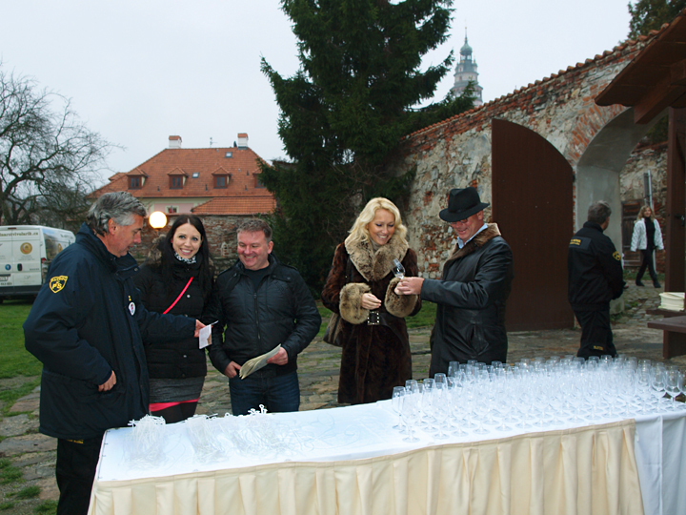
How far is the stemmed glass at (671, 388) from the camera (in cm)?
229.9
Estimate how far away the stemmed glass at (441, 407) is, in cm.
206.4
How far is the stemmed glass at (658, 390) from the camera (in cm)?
234.6
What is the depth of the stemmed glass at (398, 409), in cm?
220.7
